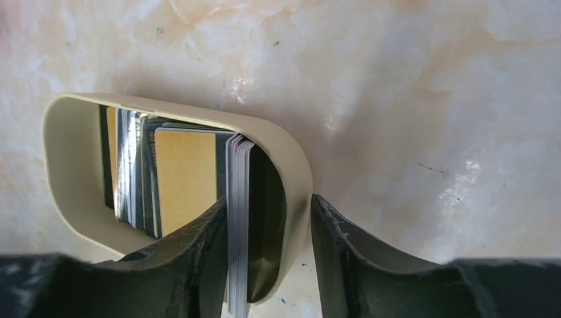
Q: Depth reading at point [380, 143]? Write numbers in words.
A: fifteen centimetres
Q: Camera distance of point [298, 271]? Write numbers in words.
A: nineteen centimetres
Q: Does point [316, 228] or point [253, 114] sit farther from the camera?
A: point [253, 114]
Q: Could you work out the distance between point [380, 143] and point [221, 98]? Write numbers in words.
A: ten centimetres
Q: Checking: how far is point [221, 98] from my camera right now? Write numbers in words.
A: eighteen centimetres
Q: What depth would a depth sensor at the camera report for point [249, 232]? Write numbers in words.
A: thirteen centimetres
